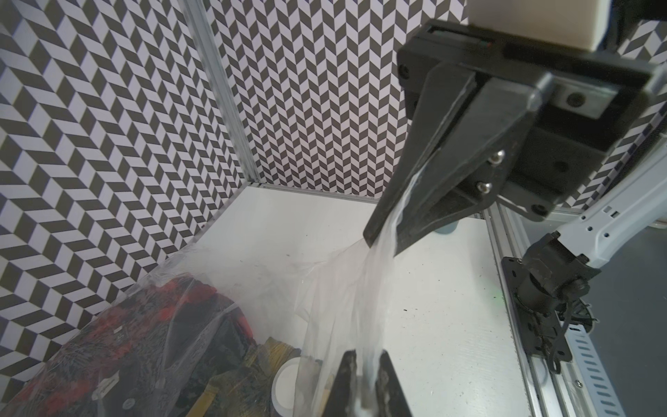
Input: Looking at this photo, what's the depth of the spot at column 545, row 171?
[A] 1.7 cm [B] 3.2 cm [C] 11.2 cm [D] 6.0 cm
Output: C
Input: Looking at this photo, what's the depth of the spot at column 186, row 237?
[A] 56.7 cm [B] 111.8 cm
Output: A
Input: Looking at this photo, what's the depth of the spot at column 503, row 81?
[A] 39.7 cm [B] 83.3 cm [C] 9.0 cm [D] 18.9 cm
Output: C
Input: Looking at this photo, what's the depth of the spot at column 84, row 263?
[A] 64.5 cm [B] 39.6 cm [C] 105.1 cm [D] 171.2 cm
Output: B
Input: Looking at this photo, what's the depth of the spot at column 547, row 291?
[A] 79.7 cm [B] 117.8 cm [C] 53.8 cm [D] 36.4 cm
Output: D
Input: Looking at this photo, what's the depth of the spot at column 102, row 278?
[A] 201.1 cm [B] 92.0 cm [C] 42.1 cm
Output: C
